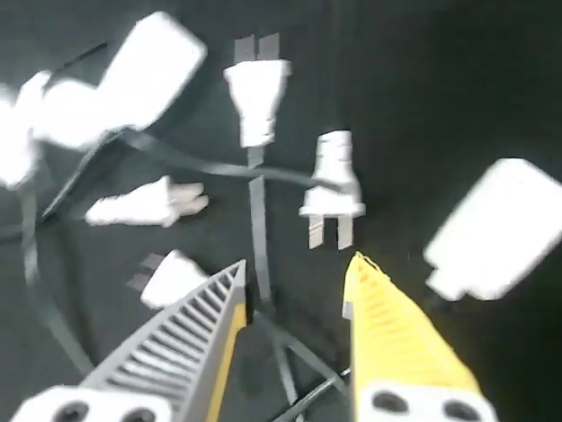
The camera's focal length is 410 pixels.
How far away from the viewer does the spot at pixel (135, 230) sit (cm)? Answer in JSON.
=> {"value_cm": 22}
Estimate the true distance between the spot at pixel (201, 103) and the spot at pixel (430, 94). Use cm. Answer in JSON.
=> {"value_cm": 11}
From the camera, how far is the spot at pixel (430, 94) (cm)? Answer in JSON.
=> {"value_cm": 18}
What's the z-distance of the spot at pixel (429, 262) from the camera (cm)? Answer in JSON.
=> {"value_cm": 18}
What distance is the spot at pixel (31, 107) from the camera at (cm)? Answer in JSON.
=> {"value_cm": 22}
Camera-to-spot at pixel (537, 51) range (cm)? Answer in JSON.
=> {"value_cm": 17}
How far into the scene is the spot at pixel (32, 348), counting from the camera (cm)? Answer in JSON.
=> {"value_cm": 22}
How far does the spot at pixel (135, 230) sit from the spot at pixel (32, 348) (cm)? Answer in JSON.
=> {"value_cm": 9}
